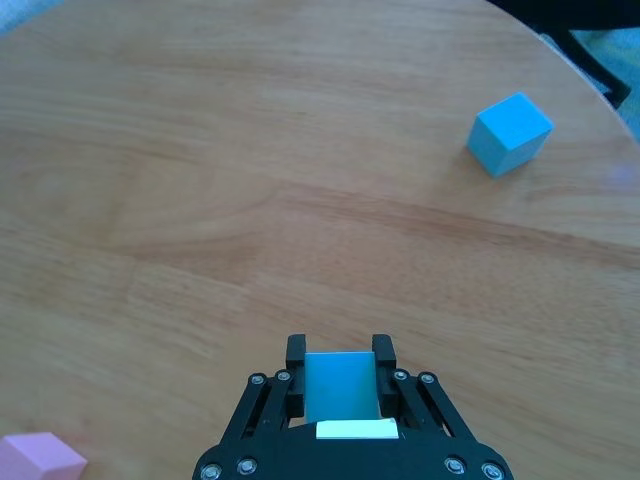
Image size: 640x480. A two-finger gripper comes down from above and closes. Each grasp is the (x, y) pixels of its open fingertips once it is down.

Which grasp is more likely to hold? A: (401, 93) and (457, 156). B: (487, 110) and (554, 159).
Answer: B

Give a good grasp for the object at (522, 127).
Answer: [[465, 115], [531, 184]]

